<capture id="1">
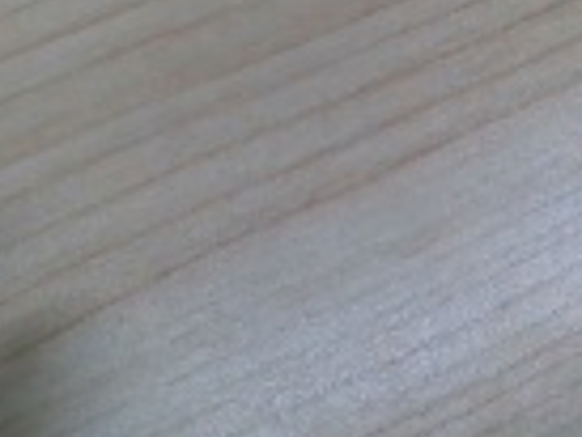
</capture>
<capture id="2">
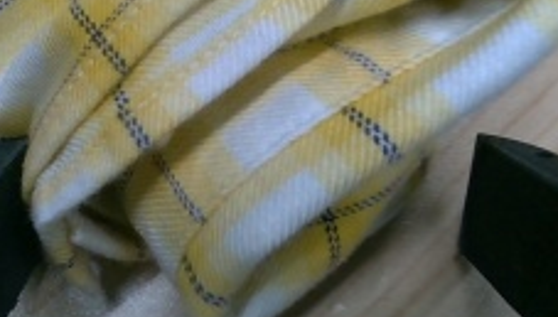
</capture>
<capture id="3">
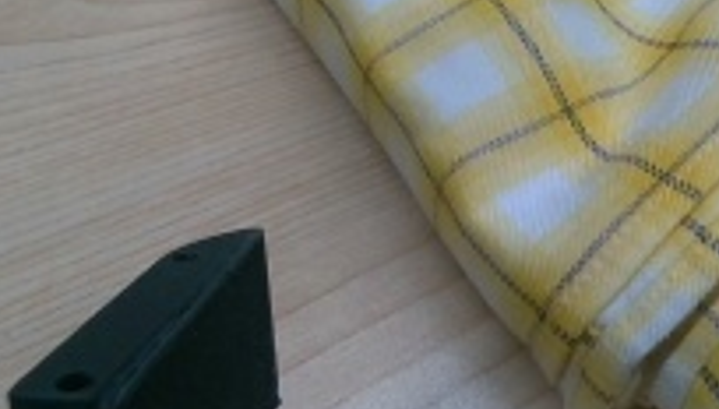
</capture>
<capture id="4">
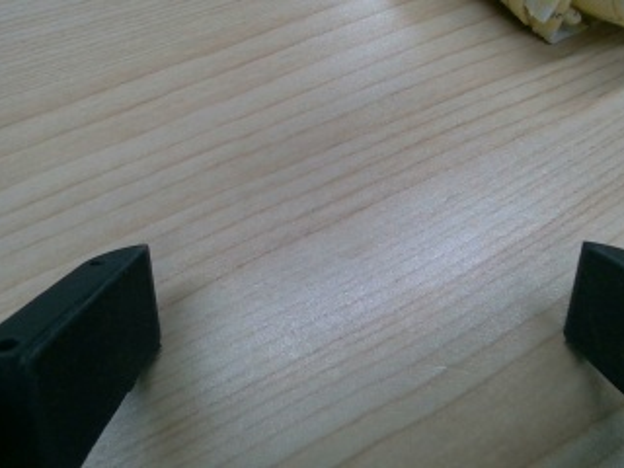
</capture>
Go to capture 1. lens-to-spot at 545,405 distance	9.7 cm
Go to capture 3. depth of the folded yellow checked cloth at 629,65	13.7 cm
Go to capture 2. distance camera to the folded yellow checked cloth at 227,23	6.6 cm
